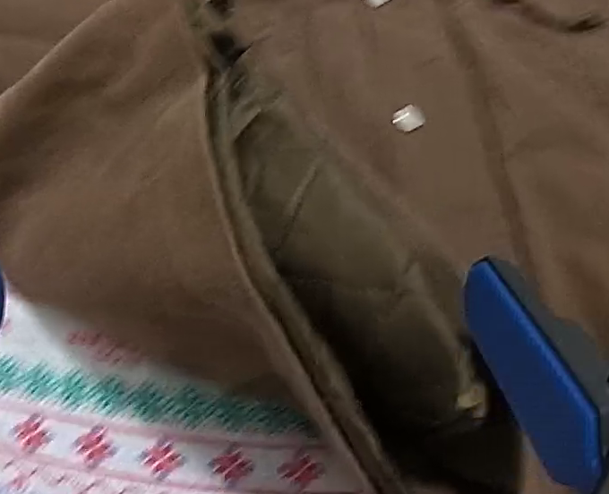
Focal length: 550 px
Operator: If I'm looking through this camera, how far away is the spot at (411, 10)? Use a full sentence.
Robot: The spot at (411, 10) is at a depth of 34.5 centimetres.
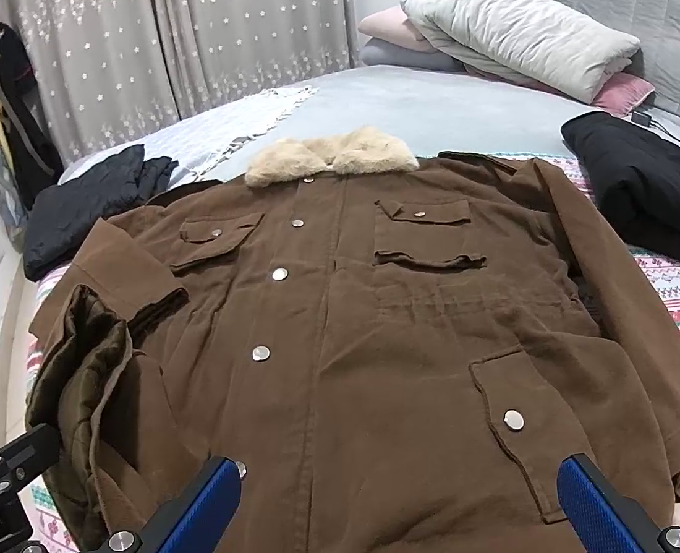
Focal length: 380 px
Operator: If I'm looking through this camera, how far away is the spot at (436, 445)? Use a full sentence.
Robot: The spot at (436, 445) is at a depth of 20.7 centimetres.
